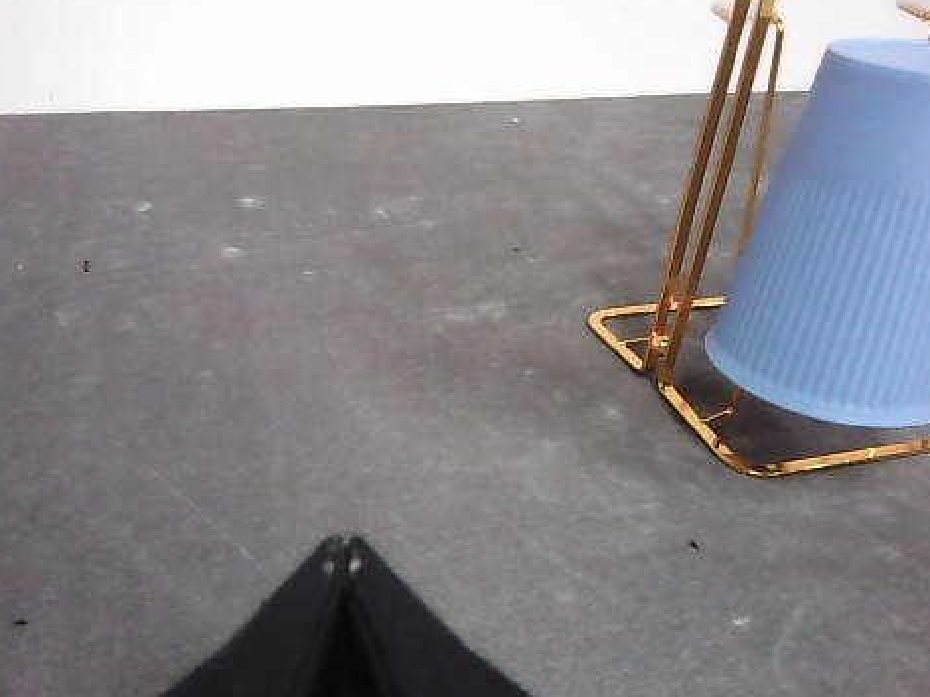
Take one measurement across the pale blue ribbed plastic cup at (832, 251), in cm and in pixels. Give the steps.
True size: about 12.0 cm
Edge pixels: (832, 44), (832, 419)
Size in the image = 419 - 44 = 375 px
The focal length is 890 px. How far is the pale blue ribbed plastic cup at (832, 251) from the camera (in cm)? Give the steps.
Distance from the camera = focal length * true size / size in the image = 890 * 12.0 / 375 = 28.5 cm
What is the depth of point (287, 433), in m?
0.36
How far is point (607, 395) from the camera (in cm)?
39.0
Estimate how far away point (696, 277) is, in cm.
36.8
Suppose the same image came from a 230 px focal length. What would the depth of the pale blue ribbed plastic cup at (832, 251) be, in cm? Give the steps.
Distance from the camera = focal length * true size / size in the image = 230 * 12.0 / 375 = 7.4 cm
